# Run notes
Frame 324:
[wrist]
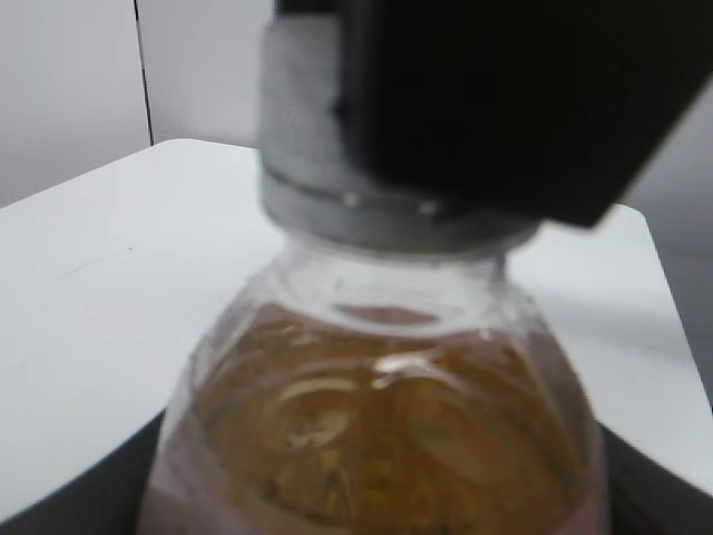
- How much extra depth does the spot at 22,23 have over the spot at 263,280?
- 14.0 centimeters.
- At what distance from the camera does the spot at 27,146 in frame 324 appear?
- 58.8 centimeters.
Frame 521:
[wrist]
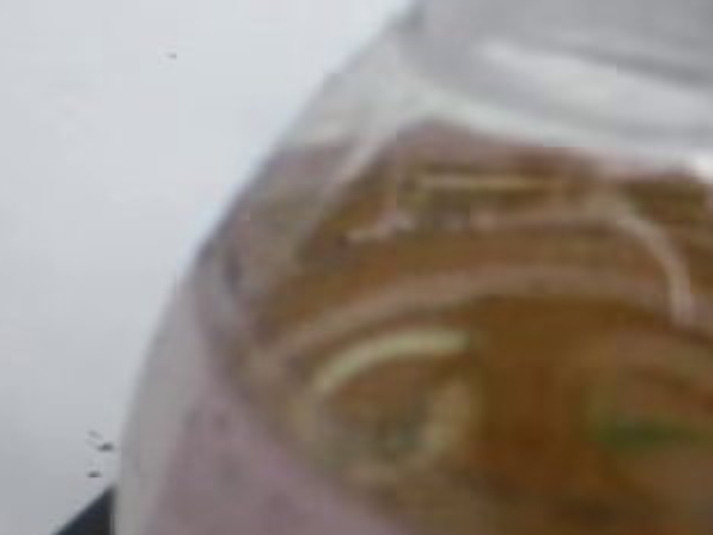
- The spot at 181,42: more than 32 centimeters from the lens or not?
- Yes.
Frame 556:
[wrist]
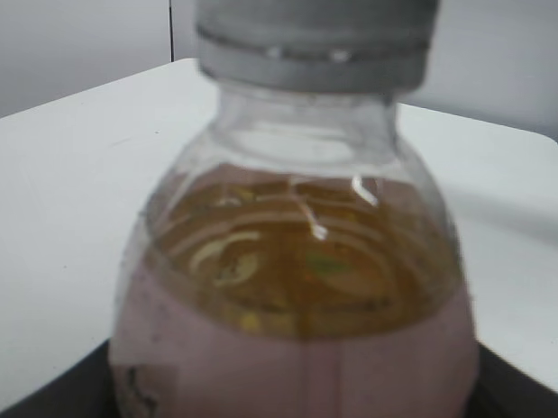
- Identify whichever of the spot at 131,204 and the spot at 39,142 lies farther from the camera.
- The spot at 39,142.
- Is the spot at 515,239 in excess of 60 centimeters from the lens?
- No.
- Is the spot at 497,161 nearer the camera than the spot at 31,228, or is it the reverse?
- The spot at 31,228.
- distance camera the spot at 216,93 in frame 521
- 47.3 centimeters.
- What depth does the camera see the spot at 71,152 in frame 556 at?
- 43.6 centimeters.
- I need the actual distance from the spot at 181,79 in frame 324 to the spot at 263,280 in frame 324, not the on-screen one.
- 40.3 centimeters.
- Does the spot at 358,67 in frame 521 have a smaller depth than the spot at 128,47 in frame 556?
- Yes.
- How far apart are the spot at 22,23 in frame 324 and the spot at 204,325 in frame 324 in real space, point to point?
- 40.8 centimeters.
